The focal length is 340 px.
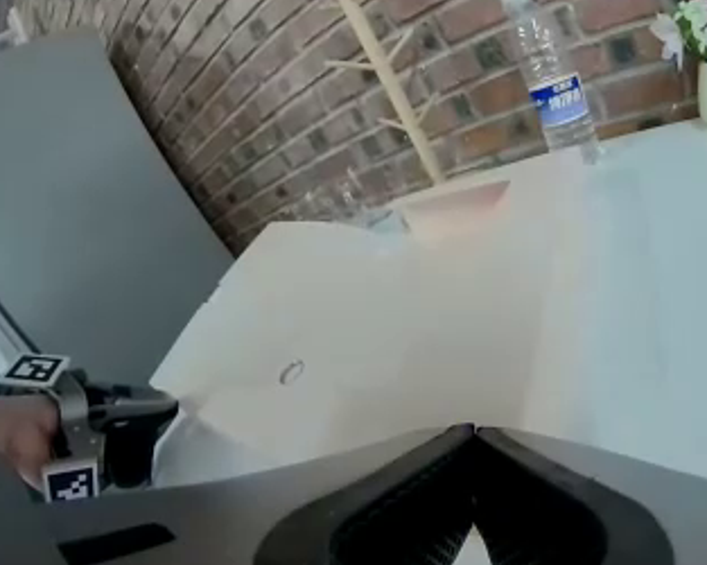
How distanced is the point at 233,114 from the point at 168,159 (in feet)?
1.183

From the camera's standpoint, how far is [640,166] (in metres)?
0.265

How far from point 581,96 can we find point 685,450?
0.361 meters

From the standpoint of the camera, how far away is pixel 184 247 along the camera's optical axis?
0.864 metres

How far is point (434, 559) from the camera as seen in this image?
0.084m

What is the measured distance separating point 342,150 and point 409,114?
23.0cm

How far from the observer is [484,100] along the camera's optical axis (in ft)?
1.429

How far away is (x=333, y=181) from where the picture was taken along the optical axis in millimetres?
695

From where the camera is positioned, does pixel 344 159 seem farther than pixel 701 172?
Yes

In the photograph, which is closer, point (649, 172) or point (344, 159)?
point (649, 172)

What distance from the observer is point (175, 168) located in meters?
0.969

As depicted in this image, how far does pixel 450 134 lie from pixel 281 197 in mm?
448

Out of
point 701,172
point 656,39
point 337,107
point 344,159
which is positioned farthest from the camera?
point 344,159

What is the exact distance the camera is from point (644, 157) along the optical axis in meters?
0.273

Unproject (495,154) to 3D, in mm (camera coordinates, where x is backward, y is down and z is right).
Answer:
(-481, -205, 216)

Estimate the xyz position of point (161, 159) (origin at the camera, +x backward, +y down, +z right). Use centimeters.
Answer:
(-84.1, -29.3, -49.8)

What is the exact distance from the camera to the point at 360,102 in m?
0.551

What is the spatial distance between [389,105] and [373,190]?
0.177 metres

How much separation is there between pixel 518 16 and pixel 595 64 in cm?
14.7

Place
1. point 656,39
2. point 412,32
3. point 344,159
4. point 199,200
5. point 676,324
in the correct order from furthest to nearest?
point 199,200
point 344,159
point 412,32
point 656,39
point 676,324

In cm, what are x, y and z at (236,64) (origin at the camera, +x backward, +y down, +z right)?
(-63.3, -42.1, -26.0)

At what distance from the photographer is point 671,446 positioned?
0.342 ft
